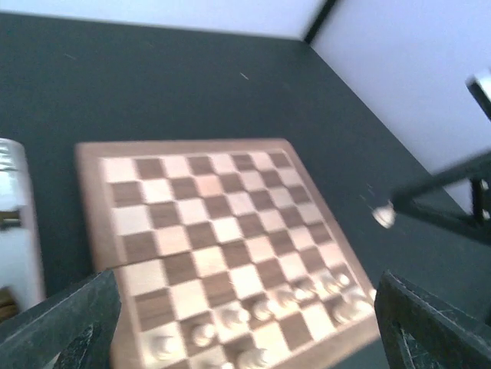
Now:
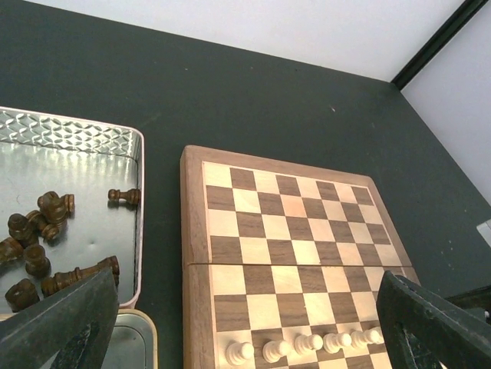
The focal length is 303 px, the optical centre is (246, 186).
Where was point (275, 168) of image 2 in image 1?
[184, 150]
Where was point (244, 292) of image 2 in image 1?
[165, 285]
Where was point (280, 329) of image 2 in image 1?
[207, 311]
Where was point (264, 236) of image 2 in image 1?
[180, 223]
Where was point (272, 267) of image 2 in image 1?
[193, 253]
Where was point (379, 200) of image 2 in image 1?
[297, 160]
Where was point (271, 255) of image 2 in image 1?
[190, 241]
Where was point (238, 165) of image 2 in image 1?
[142, 155]
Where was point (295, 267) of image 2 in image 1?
[217, 247]
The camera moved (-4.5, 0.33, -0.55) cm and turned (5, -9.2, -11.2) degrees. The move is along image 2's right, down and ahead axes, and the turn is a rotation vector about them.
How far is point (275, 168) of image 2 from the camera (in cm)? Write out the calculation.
Match in image 1: (184, 150)
Lens distortion: small
Without the rotation = (184, 150) rotated by (-5, 9.2, 11.2) degrees = (239, 171)
Shift in x = 239 − 275 = -36 px
Pixels from centre = 239 − 246 = -7 px
Depth = (focal length × move right − pixels from centre × move ahead) ÷ shift = (303 × (-4.5) − (-7) × (-0.55)) ÷ (-36) = (-1363.5 − 3.85) ÷ (-36) = -1367.35 ÷ (-36) = 38.0 cm
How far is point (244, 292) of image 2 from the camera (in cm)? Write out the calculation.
Match in image 1: (165, 285)
Lens distortion: small
Without the rotation = (165, 285) rotated by (-5, 9.2, 11.2) degrees = (194, 298)
Shift in x = 194 − 244 = -50 px
Pixels from centre = 194 − 246 = -52 px
Depth = (focal length × move right − pixels from centre × move ahead) ÷ shift = (303 × (-4.5) − (-52) × (-0.55)) ÷ (-50) = (-1363.5 − 28.6) ÷ (-50) = -1392.1 ÷ (-50) = 27.8 cm
